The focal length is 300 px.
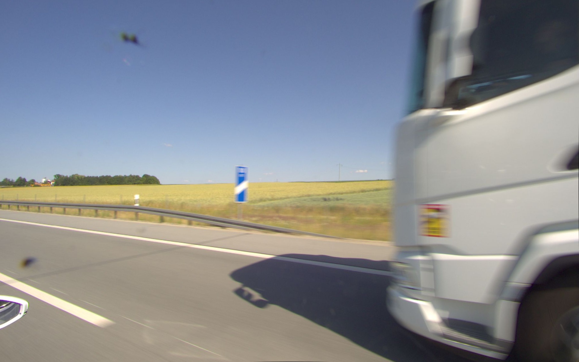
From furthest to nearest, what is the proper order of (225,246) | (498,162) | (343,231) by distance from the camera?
1. (343,231)
2. (225,246)
3. (498,162)

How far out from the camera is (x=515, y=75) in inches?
81.8

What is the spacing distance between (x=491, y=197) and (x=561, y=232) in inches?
17.9

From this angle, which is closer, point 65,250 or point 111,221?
point 65,250

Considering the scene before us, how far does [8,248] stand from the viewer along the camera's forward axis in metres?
7.62

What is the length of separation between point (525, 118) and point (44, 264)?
8.03 m

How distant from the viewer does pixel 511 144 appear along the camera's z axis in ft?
6.98

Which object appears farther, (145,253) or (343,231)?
(343,231)

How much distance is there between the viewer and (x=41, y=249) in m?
7.63

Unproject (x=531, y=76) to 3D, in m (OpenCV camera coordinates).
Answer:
(1.69, -0.74, 2.07)

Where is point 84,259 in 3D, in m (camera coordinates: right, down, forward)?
(-4.44, 1.52, 6.40)

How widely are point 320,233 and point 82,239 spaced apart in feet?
25.8

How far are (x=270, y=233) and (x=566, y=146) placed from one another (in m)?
8.84

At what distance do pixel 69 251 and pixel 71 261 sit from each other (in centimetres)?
139

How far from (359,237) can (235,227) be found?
4628 millimetres

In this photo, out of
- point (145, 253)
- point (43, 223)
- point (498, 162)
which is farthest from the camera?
point (43, 223)

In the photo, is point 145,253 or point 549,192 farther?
point 145,253

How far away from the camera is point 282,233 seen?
10204mm

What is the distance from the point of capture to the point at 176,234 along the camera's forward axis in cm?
1009

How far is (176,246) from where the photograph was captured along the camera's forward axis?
8013 millimetres

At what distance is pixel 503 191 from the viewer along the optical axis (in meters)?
2.17

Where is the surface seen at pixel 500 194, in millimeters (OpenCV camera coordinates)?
(1553, 53, 2185)

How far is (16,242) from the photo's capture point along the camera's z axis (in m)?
8.47
